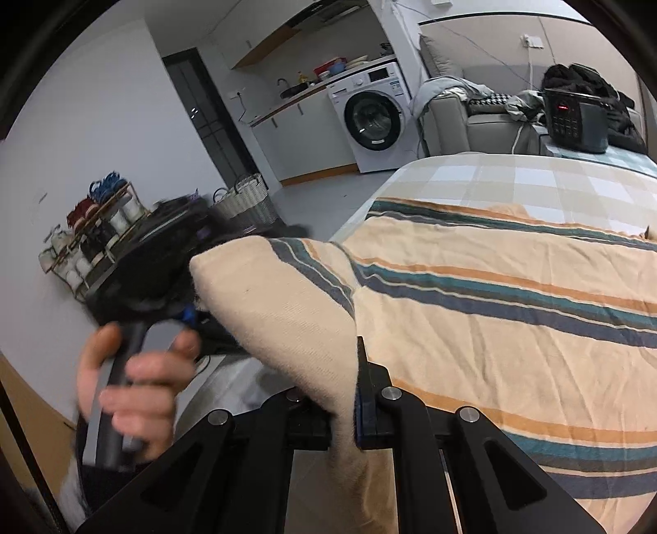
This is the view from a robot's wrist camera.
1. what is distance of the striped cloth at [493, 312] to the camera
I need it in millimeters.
Approximately 156 mm
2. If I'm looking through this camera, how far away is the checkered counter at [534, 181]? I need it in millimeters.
Approximately 280 mm
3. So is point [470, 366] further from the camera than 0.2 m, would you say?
Nope
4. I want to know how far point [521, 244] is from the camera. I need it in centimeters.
Approximately 19.1 cm
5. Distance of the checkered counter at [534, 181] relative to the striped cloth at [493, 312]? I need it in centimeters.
Approximately 29.2 cm
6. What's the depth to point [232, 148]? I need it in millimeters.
Approximately 2435 mm
